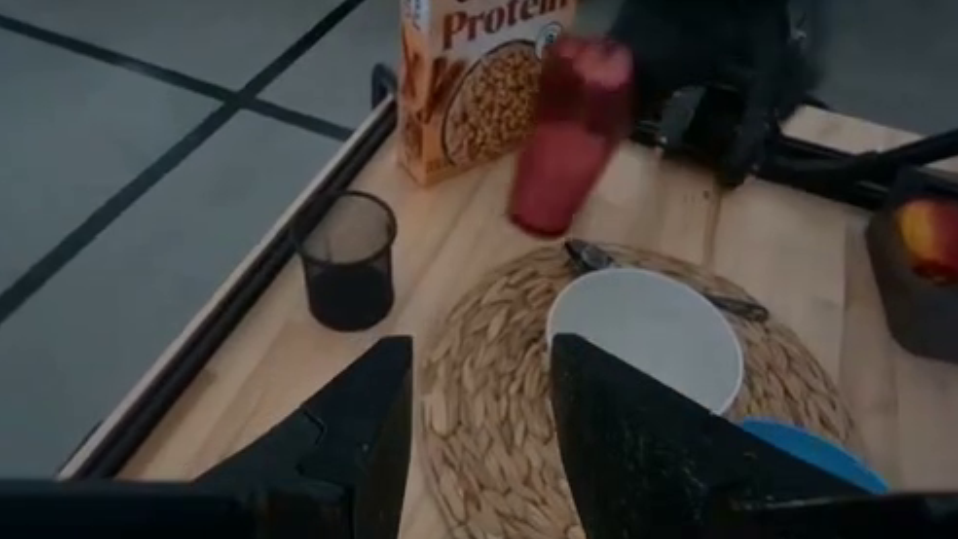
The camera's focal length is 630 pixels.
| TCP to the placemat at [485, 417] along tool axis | 35.1 centimeters |
